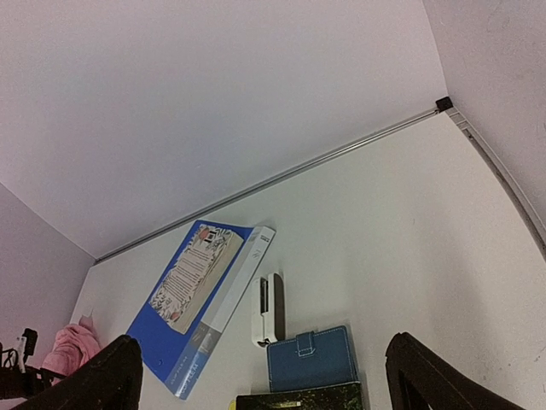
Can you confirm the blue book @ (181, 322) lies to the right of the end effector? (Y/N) N.
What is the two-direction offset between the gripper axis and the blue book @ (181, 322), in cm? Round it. Left by 14 centimetres, then down by 29 centimetres.
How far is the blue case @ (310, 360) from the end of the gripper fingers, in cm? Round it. ~25 centimetres.
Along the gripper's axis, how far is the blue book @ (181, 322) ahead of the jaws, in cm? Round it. ~26 centimetres.
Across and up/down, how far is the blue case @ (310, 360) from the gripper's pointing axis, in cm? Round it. Right by 5 centimetres, then down by 21 centimetres.
